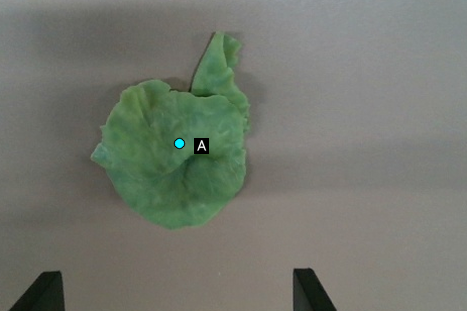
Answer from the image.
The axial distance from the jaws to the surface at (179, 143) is 7.7 cm.
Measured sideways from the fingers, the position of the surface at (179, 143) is 0.4 cm to the left.
